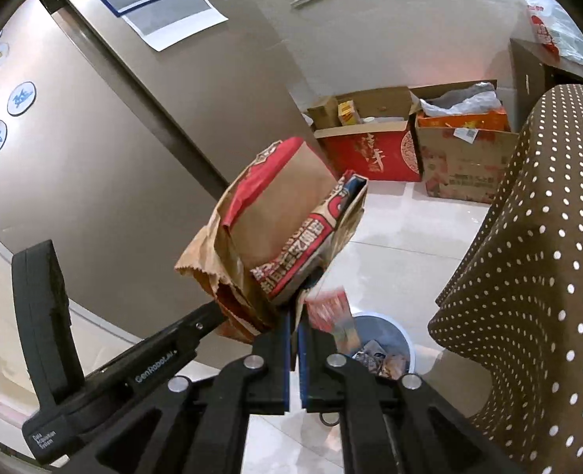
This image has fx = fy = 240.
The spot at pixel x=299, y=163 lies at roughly 12.6 centimeters from the camera.
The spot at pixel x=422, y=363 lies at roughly 59.7 centimeters from the camera.
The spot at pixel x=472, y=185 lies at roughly 75.1 centimeters from the camera.
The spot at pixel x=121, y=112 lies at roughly 38.1 centimeters from the camera.
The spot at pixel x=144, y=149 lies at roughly 44.5 centimeters from the camera.
